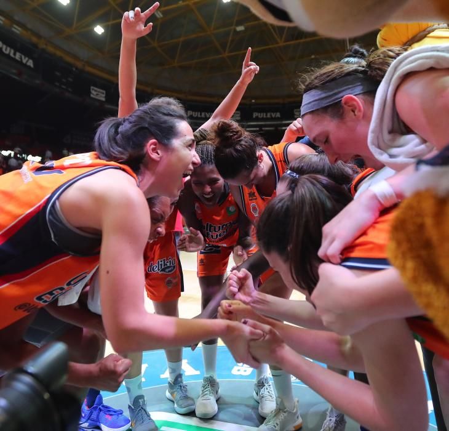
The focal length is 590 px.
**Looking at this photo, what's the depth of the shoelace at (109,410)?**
2.14m

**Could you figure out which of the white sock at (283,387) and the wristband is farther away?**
the white sock

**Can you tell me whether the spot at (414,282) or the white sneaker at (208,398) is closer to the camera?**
the spot at (414,282)

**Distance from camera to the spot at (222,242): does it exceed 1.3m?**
yep

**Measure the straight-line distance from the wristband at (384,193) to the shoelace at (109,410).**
1.37m

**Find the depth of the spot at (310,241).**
1.41m

